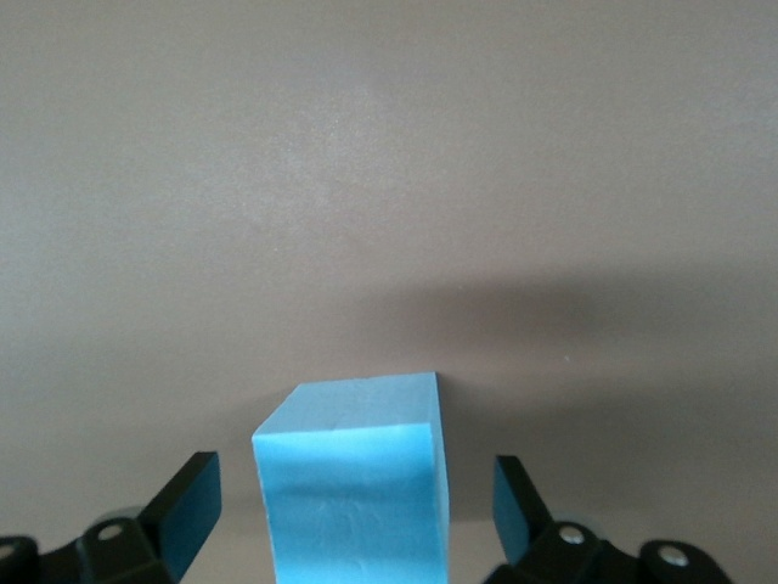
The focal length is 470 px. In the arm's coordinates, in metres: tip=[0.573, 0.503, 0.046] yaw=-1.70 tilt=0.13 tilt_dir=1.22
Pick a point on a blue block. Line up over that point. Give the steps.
Blue block: pixel (353, 488)
Spot straight below the gripper: (361, 465)
Gap right in the picture: about 0.001 m
Gap up in the picture: about 0.001 m
Picture right, in the arm's axes = (cos(yaw), sin(yaw)) = (cos(-1.70), sin(-1.70)) = (-0.129, -0.992)
Picture up, in the arm's axes = (-sin(yaw), cos(yaw)) = (0.992, -0.129)
Move = gap right * picture right + gap up * picture up = 0.001 * (-0.129, -0.992) + 0.001 * (0.992, -0.129) = (0.001, -0.001) m
Target = tip + move = (0.573, 0.503) + (0.001, -0.001) = (0.574, 0.502) m
Distance to move = sqrt(0.001^2 + (-0.001)^2) = 0.001 m
Lined up before moving (within 0.02 m)? 0.001 < 0.02, so yes
